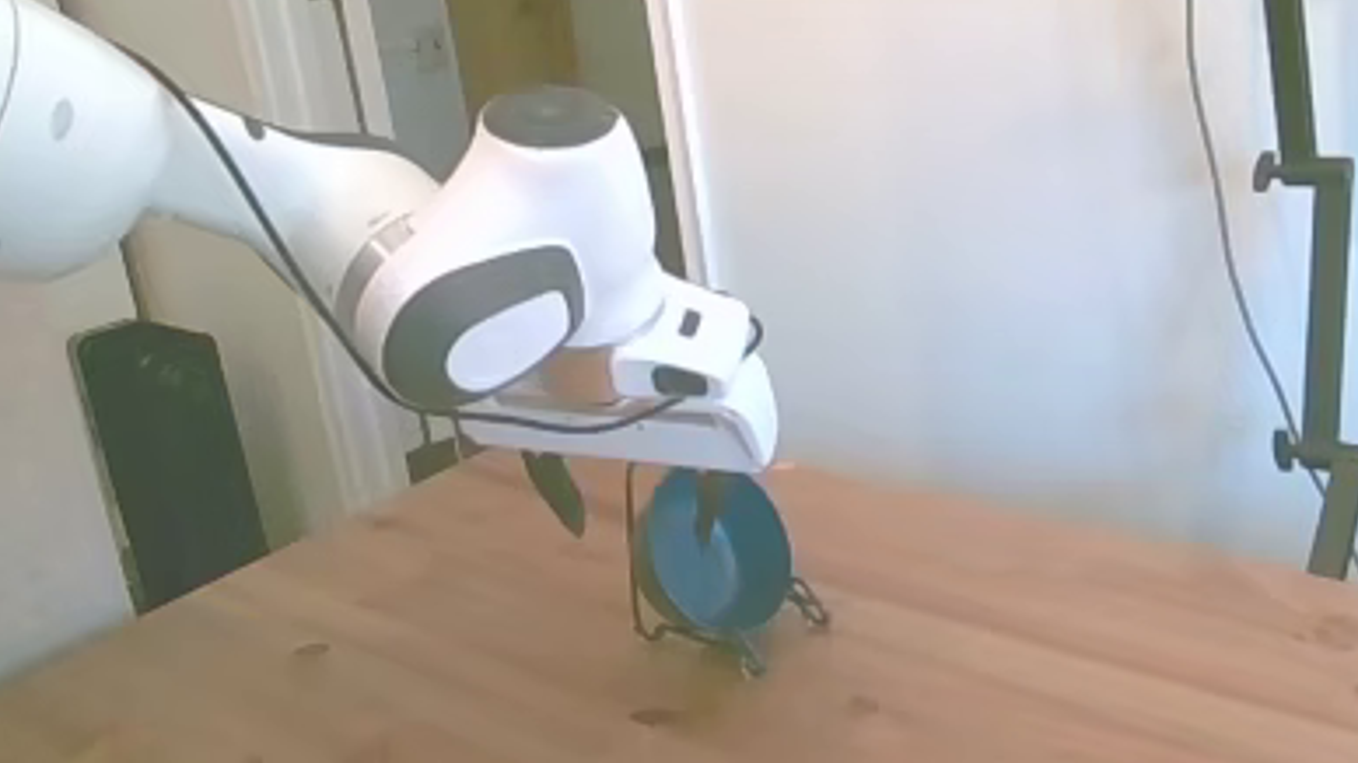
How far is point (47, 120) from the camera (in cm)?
49.3
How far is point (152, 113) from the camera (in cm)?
54.0
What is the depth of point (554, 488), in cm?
89.6
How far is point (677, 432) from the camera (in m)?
0.82
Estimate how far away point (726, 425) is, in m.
0.81
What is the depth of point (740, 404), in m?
0.79
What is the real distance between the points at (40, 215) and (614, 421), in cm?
38.8
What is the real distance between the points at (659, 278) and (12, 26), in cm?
36.7
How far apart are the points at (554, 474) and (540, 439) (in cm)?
4.2
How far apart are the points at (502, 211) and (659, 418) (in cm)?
19.8
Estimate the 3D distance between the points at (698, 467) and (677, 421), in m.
0.05
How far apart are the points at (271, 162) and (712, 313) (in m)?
0.26
